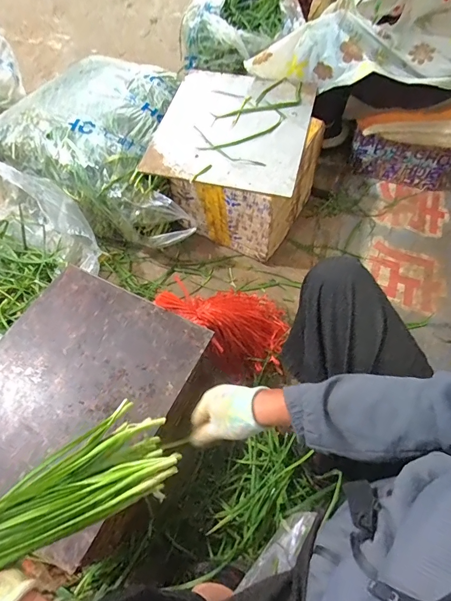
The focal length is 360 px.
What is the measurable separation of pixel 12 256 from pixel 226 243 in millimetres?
626

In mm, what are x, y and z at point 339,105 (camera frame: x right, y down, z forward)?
(356, -607, 1129)

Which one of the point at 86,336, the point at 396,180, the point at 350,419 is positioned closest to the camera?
the point at 350,419

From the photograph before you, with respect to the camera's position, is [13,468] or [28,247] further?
[28,247]

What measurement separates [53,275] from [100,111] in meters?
0.46

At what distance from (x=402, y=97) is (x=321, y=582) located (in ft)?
3.90

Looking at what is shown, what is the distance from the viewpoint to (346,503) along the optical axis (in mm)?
436

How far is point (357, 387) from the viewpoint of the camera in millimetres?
447

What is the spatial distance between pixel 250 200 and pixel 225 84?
381mm

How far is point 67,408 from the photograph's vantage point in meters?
0.66

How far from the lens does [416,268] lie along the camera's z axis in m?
1.16

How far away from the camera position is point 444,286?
1.12 m

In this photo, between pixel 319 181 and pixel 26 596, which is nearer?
pixel 26 596

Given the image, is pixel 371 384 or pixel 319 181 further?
pixel 319 181

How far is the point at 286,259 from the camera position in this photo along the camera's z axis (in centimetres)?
118.2

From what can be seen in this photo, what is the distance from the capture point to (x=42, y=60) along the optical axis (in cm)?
163.0

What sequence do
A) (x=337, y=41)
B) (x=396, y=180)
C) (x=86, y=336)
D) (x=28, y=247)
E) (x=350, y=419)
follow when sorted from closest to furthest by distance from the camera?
1. (x=350, y=419)
2. (x=86, y=336)
3. (x=337, y=41)
4. (x=28, y=247)
5. (x=396, y=180)

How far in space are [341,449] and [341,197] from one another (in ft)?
3.24

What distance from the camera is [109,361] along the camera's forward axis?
70.4cm

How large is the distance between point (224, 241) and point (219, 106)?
375 mm

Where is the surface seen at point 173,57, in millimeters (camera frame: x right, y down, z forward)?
(-217, -1008, 1507)

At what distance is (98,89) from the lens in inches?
39.90

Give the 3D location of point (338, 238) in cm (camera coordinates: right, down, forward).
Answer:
(36.9, -20.3, 118.3)
